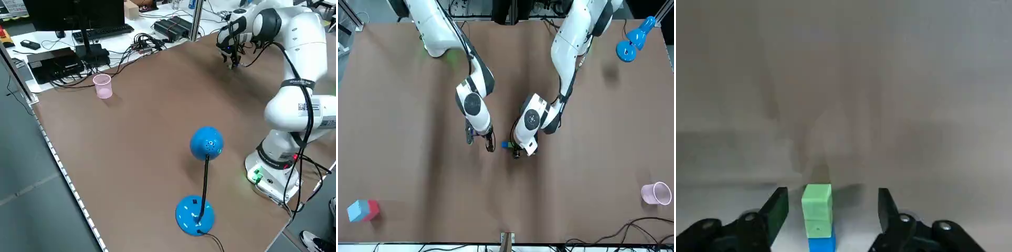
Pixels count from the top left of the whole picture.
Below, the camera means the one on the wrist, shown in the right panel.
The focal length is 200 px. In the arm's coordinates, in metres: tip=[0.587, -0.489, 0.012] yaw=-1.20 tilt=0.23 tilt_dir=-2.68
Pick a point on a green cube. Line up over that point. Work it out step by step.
Green cube: pixel (816, 201)
Where the gripper would land: (834, 193)
Offset right in the picture ≈ -0.011 m
Offset up in the picture ≈ 0.004 m
Picture right, in the arm's axes = (cos(yaw), sin(yaw)) = (cos(-1.20), sin(-1.20)) = (0.362, -0.932)
Picture up, in the arm's axes = (-sin(yaw), cos(yaw)) = (0.932, 0.362)
Move = offset right × picture right + offset up × picture up = -0.011 × (0.362, -0.932) + 0.004 × (0.932, 0.362) = (0.000, 0.012) m
Goal = tip + move = (0.587, -0.489) + (0.000, 0.012) = (0.587, -0.477) m
Distance to move = √(0.000² + 0.012²) = 0.012 m
Lined up before the move (within 0.02 m)? 0.012 < 0.02, so yes
